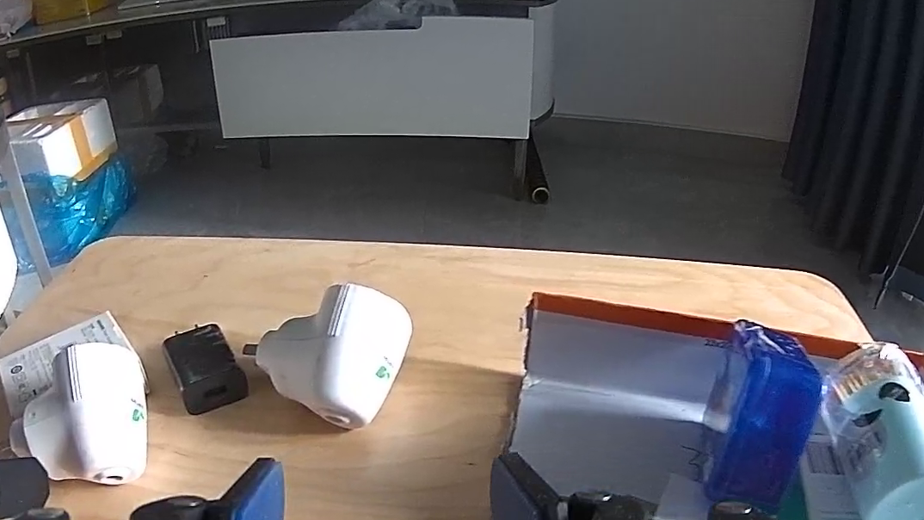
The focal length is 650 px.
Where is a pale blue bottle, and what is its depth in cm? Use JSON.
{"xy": [893, 454], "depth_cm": 17.3}
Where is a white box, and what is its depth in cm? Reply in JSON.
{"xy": [37, 368], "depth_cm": 30.3}
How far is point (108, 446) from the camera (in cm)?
25.0
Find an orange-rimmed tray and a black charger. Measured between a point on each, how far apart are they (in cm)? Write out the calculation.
Orange-rimmed tray: at (605, 393), depth ≈ 30.4 cm
Black charger: at (206, 374), depth ≈ 30.6 cm
Difference across the image ≈ 19.6 cm
Depth difference = 30.6 - 30.4 = 0.2 cm
Straight-line distance = √(difference across the image² + depth difference²) = √(19.6² + 0.2²) = 19.6 cm
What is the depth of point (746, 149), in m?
1.413
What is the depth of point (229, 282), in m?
0.408
